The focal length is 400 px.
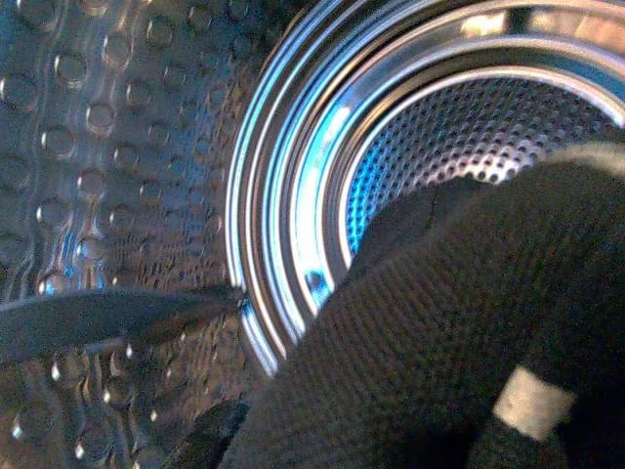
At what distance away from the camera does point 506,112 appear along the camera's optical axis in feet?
1.463

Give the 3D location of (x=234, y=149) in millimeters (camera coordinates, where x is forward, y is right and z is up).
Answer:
(492, -98, 104)

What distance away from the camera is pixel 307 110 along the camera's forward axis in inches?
18.97

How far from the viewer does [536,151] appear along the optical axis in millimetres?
409

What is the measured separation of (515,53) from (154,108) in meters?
0.361

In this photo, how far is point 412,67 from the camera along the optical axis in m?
0.454

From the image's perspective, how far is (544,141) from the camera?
44.6 cm

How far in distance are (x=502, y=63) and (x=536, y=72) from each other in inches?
1.37

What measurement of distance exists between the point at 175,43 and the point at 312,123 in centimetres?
18.6

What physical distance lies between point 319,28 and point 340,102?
85mm

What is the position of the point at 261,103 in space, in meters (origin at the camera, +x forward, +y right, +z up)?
(0.478, -0.064, 0.158)

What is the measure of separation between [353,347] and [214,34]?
405 mm

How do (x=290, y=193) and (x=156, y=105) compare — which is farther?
(x=290, y=193)

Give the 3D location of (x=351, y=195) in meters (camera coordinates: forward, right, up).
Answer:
(0.503, 0.048, 0.047)

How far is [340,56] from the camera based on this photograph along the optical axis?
46.8 cm

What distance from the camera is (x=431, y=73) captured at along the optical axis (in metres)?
0.450

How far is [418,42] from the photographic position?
1.462ft

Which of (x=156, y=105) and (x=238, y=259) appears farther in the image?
(x=238, y=259)

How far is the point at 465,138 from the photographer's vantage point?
491mm

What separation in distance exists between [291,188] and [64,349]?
0.373 m
